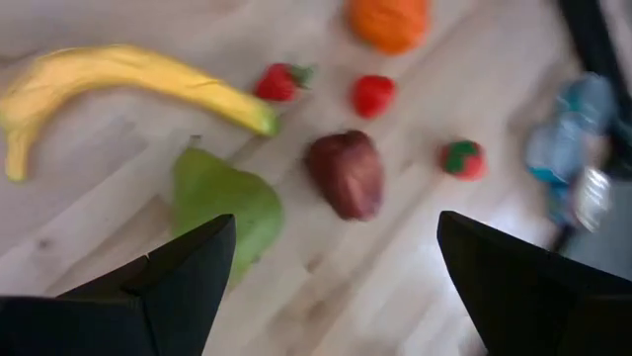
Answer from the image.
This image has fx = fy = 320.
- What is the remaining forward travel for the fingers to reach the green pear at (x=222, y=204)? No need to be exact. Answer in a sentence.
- The green pear at (x=222, y=204) lies ahead of the gripper tips, along the gripper axis, by 9 centimetres.
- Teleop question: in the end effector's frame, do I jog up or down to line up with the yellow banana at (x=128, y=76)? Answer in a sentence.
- For pointing at the yellow banana at (x=128, y=76), the required vertical shift in the tool frame is up.
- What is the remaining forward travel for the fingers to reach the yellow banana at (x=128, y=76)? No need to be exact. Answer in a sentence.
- The yellow banana at (x=128, y=76) lies ahead of the gripper tips, along the gripper axis, by 12 centimetres.
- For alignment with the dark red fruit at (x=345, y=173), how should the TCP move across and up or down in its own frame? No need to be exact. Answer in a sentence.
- To center the dark red fruit at (x=345, y=173) on the tool axis, the gripper moves 1 centimetre to the right and 3 centimetres down.
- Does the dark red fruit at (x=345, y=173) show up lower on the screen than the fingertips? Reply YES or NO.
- NO.
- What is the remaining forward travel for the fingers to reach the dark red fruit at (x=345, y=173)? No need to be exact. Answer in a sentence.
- The dark red fruit at (x=345, y=173) lies ahead of the gripper tips, along the gripper axis, by 14 centimetres.
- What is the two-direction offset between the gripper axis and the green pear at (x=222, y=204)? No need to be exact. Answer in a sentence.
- Aligning the claw with the green pear at (x=222, y=204) in the gripper frame takes 7 centimetres to the left and 3 centimetres down.
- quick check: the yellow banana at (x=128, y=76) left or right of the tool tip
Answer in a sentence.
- To grasp the yellow banana at (x=128, y=76), the jaws have to slide left.
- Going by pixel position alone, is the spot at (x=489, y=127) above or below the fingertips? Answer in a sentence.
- In the 2D image, the spot at (x=489, y=127) is above the fingertips.
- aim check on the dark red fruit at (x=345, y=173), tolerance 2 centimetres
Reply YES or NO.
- NO
